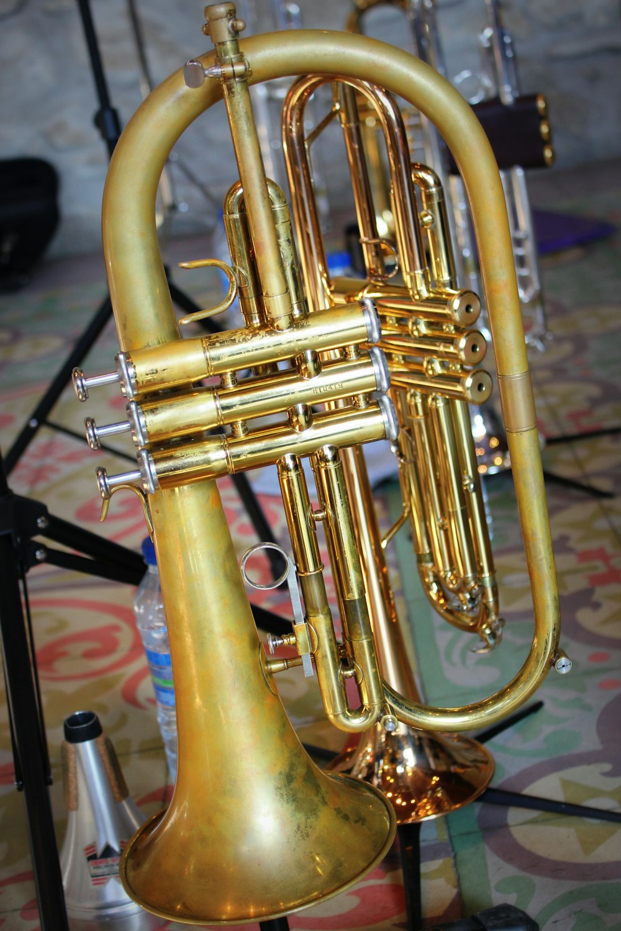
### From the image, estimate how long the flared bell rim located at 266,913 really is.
about 151 millimeters

